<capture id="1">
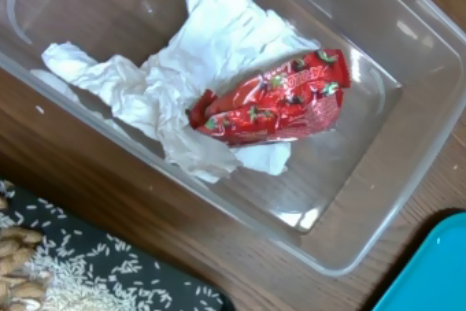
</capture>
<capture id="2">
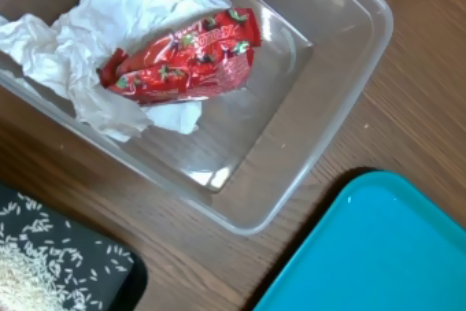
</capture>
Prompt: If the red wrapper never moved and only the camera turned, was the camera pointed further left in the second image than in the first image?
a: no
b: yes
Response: a

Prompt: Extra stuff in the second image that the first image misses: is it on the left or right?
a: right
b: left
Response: a

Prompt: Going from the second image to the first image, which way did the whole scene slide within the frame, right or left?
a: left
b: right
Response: b

